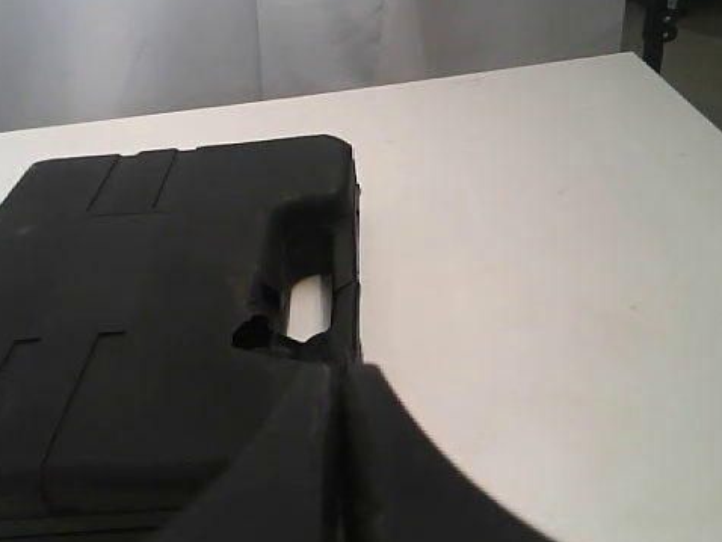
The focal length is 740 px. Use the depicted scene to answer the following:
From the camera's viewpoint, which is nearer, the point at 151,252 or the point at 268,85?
the point at 151,252

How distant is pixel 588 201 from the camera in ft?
1.619

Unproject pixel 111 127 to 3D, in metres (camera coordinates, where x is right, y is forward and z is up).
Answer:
(-0.221, 0.650, 0.127)

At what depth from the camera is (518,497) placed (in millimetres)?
319

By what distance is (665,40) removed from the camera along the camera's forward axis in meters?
0.892

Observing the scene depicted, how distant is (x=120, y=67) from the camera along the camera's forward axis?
2.599 ft

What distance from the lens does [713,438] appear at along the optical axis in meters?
0.336

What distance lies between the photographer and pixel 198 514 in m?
0.073

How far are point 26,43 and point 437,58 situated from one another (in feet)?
1.440

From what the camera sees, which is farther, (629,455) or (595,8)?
(595,8)

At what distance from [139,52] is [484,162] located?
1.422 feet

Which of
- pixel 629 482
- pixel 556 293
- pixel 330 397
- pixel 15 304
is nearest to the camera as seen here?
pixel 330 397

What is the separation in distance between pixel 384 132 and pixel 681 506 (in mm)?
371

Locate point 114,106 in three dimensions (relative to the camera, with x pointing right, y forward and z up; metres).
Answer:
(-0.274, 0.814, 0.183)

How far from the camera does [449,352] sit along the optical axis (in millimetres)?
390

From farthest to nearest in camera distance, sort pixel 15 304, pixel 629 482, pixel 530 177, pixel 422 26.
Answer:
pixel 422 26 → pixel 530 177 → pixel 15 304 → pixel 629 482

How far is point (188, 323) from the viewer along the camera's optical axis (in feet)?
1.086

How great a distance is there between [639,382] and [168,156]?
30.5cm

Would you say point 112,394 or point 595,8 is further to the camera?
point 595,8

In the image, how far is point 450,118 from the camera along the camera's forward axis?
0.609 m

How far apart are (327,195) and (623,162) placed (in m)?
0.232

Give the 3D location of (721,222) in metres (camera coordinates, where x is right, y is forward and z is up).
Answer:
(0.217, 0.464, 0.029)

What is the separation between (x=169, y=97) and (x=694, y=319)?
60.3cm
